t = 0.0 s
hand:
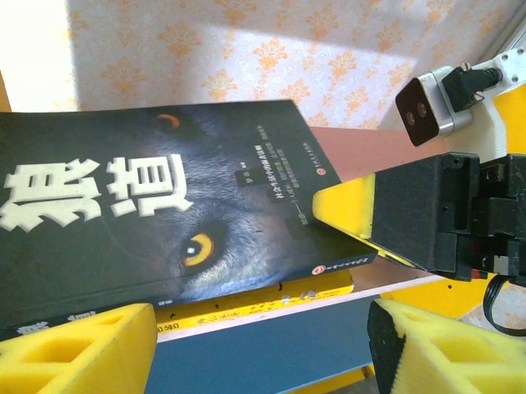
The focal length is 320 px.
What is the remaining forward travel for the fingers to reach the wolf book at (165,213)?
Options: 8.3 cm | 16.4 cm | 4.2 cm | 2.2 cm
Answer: 8.3 cm
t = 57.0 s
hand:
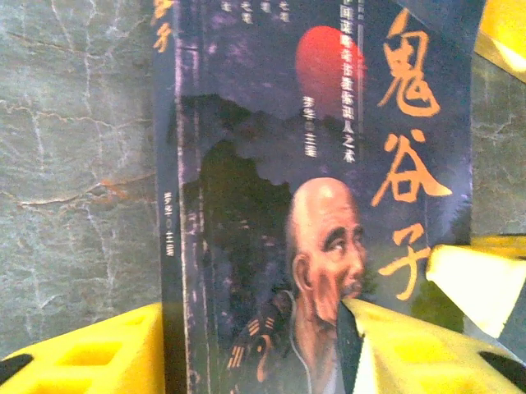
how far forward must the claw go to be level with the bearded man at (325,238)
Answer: 3.0 cm
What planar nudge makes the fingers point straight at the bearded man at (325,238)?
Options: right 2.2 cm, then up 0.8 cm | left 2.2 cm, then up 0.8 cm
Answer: right 2.2 cm, then up 0.8 cm
